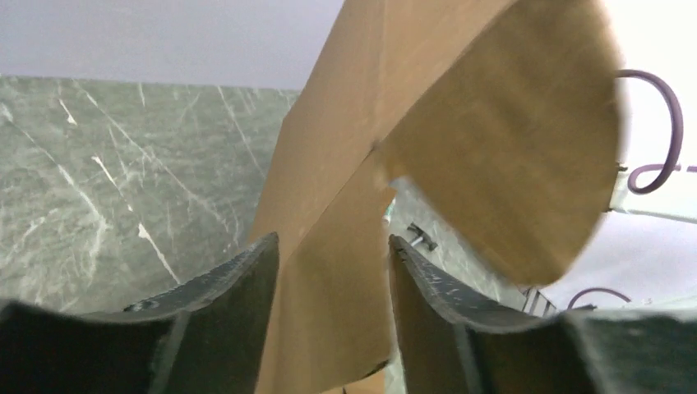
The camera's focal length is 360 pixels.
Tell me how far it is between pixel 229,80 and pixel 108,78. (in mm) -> 223mm
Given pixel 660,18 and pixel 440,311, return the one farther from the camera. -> pixel 660,18
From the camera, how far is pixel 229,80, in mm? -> 714mm
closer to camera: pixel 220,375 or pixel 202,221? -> pixel 220,375
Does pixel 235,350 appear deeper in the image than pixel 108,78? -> no
